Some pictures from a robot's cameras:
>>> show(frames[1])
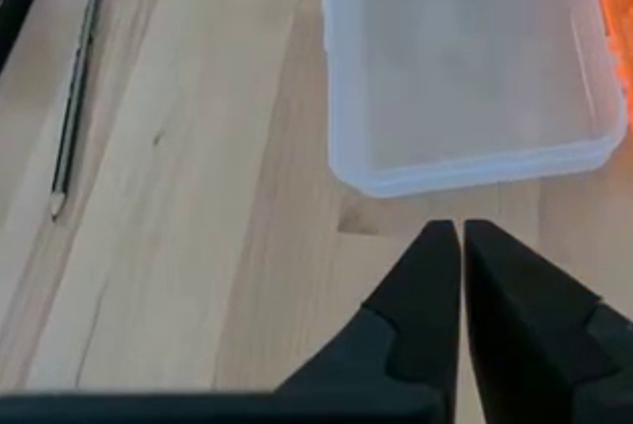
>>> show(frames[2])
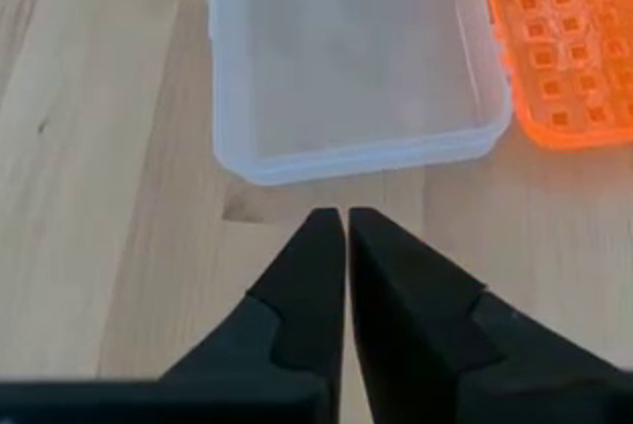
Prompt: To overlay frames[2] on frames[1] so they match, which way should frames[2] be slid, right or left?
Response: right

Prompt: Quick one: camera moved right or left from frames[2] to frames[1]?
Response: left

